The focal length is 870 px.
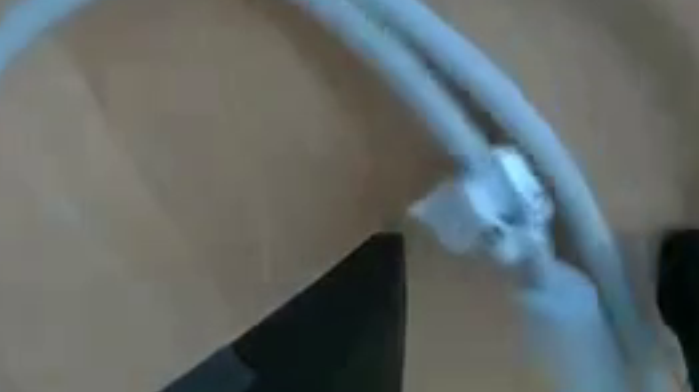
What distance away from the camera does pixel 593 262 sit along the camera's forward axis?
10.0 centimetres

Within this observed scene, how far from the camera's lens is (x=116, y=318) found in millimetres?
121

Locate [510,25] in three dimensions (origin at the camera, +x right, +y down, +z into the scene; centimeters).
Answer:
(1.7, -1.8, 9.0)

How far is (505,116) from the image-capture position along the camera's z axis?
0.094 m

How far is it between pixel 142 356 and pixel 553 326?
0.055m

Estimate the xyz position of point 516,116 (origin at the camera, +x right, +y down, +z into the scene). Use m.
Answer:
(0.019, -0.009, 0.094)

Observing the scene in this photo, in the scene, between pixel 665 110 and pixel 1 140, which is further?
pixel 1 140

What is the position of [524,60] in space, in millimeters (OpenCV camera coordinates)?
(19, -15, 91)

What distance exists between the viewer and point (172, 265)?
0.115 m

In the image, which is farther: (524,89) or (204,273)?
(204,273)

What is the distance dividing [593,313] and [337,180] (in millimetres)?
35

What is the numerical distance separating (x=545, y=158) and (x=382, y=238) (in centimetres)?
2.1

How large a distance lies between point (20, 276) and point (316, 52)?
5.3cm

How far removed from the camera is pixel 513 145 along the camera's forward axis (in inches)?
3.83

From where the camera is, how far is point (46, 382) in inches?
5.10

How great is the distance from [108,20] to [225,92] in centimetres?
1.5

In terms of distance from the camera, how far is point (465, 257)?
0.104 metres

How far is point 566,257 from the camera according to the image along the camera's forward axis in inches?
4.04

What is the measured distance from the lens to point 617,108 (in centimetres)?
9.1

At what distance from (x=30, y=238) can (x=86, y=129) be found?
0.019 m
